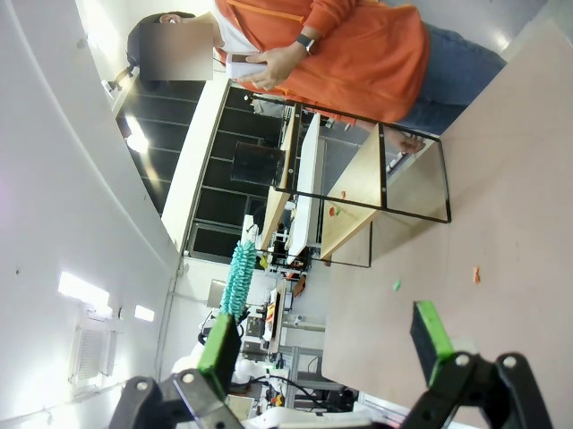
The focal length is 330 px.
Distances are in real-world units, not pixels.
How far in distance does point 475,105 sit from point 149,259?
415.6 centimetres

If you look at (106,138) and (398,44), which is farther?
(106,138)

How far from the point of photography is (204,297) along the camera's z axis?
481.0 centimetres

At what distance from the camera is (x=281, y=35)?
633 millimetres

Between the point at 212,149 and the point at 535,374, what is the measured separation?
16.390 feet

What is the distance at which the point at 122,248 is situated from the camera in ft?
10.590

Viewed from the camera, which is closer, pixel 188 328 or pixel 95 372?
pixel 95 372

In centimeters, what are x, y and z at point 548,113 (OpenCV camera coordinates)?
(38.9, -16.3, 33.7)

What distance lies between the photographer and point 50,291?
1.992 meters

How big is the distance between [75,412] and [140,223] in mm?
2238

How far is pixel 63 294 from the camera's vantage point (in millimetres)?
2163

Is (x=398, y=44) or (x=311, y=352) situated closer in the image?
(x=398, y=44)

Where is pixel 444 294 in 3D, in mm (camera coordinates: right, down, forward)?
(315, 134, 564)

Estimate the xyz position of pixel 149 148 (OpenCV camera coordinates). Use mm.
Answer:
(-1980, -1152, 4598)

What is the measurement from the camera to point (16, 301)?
1578 millimetres

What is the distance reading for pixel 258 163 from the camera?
0.639m

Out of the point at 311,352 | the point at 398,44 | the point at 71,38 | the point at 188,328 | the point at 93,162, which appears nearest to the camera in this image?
the point at 398,44

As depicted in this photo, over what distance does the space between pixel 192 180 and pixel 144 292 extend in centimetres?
174.1

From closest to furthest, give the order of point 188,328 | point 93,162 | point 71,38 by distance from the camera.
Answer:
point 71,38, point 93,162, point 188,328

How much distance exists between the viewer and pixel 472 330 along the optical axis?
450 mm

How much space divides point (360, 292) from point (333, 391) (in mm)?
1455

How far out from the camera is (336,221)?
0.834 metres

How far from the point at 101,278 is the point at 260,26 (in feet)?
9.618
